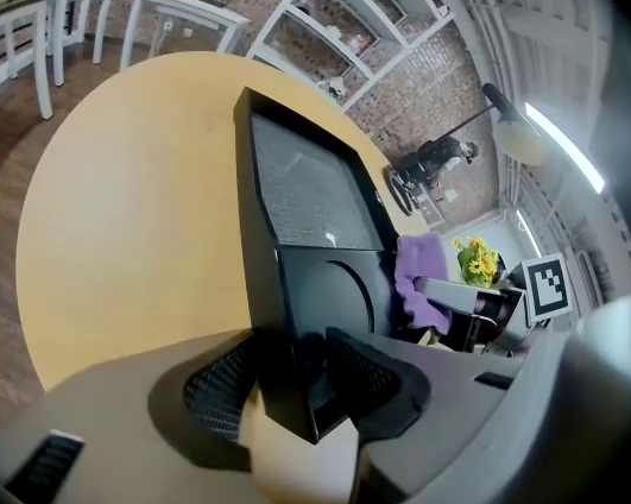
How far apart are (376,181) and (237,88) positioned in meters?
0.37

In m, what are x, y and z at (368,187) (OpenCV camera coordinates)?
(0.074, -0.087, 0.234)

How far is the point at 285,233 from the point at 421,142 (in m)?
3.23

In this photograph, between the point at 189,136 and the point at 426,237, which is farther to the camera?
the point at 426,237

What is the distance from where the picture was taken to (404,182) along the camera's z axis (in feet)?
1.96

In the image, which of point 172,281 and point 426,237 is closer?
point 172,281

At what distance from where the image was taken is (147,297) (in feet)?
0.25

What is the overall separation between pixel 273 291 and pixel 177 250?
2.65 inches

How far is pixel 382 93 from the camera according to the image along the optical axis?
168.6 cm

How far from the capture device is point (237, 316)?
0.11 m

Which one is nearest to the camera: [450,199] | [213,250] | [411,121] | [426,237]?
[213,250]

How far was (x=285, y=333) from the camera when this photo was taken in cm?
8.8

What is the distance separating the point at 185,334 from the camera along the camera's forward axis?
8.5cm

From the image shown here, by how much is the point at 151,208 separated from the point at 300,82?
616 millimetres

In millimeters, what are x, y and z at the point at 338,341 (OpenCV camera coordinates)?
(13, 48, 93)

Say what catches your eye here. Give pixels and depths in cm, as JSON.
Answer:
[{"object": "tray", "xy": [305, 190], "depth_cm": 16.5}]

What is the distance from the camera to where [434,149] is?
6.141 feet

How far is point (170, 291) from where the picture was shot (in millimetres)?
86
